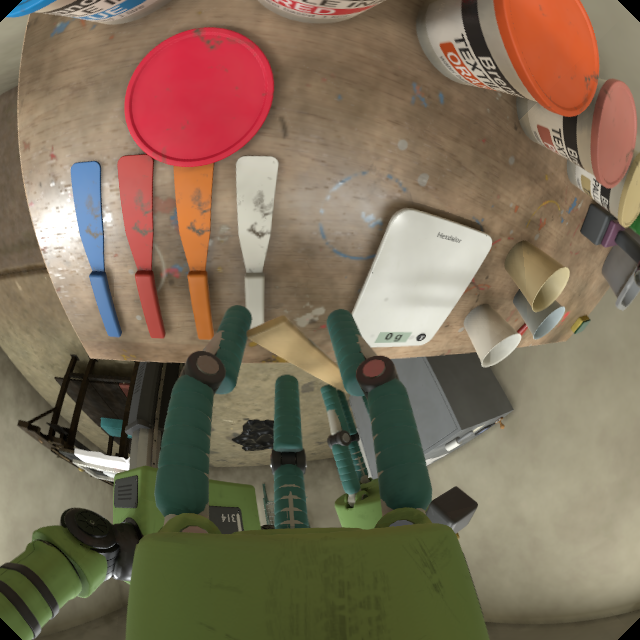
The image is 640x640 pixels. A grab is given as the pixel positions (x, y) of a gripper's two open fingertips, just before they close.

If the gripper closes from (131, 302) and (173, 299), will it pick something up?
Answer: Yes

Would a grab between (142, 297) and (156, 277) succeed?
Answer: No

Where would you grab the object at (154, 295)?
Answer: [[135, 299], [167, 300]]

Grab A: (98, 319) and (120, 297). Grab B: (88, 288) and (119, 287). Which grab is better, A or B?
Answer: B

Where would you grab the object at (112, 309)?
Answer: [[92, 298], [120, 300]]

